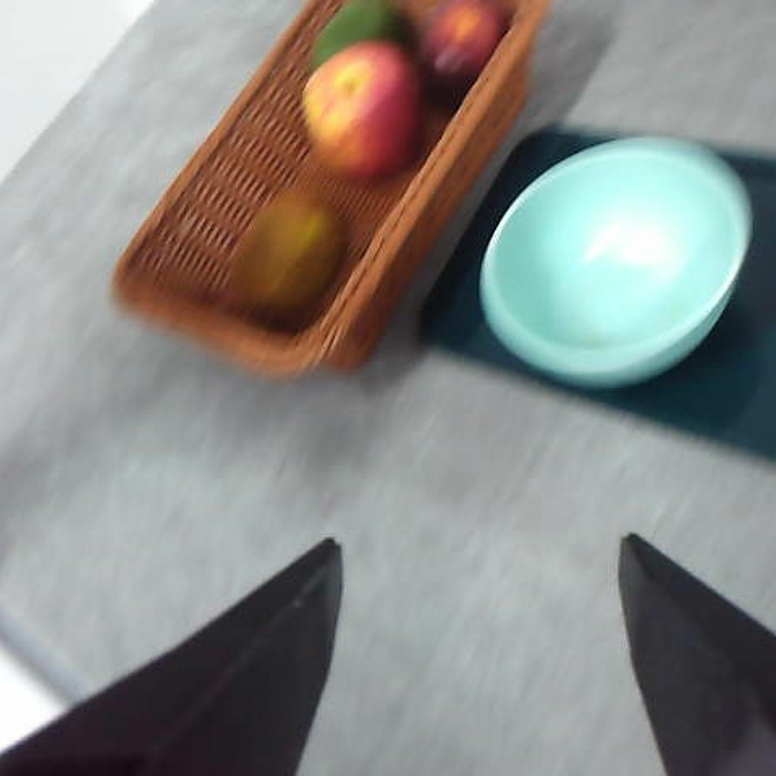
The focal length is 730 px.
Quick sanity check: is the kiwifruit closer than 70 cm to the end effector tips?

Yep.

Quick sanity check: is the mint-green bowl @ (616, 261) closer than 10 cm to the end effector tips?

Nope.

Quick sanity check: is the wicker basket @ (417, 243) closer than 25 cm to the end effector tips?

Nope.

